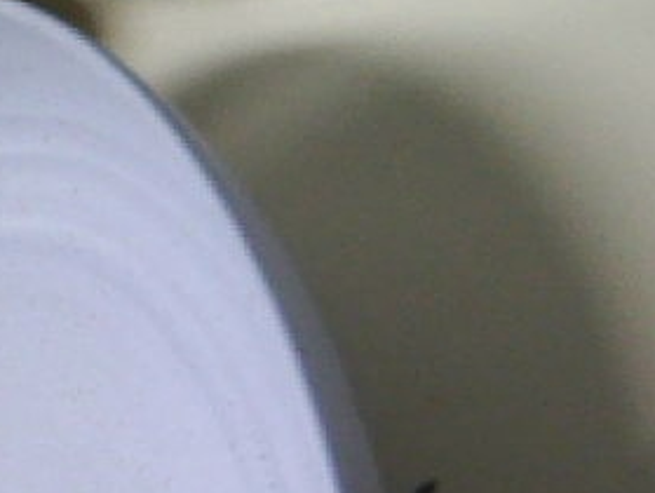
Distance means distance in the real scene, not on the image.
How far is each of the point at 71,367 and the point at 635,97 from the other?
3.89 inches

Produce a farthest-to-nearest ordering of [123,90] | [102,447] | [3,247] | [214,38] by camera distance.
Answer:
1. [214,38]
2. [3,247]
3. [102,447]
4. [123,90]

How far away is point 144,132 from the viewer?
0.161 meters

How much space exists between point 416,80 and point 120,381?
0.079 meters

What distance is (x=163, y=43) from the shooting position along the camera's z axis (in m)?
0.257

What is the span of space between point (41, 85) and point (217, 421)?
5.9 centimetres

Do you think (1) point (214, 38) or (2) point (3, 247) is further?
(1) point (214, 38)

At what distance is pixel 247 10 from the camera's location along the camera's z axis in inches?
9.63

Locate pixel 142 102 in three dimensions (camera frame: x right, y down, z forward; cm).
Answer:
(-2.3, -1.8, 14.4)

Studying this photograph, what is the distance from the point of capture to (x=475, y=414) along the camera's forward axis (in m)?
0.182

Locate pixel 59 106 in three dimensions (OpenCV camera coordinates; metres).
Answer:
(-0.040, -0.021, 0.176)

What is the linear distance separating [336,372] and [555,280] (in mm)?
71

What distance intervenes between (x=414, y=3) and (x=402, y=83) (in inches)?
0.63

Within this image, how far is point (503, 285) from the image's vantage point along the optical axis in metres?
0.187

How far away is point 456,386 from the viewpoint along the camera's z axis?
0.610 feet

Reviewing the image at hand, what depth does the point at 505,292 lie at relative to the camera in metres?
0.186

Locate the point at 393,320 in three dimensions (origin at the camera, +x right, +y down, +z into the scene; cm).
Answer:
(1.1, 1.3, 19.8)

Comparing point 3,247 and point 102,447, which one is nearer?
point 102,447

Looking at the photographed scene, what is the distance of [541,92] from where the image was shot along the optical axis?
0.640ft

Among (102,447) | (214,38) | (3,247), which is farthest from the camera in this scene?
(214,38)

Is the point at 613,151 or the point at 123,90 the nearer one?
the point at 123,90

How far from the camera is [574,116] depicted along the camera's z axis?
19.0 centimetres

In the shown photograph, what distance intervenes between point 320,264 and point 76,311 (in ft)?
0.158
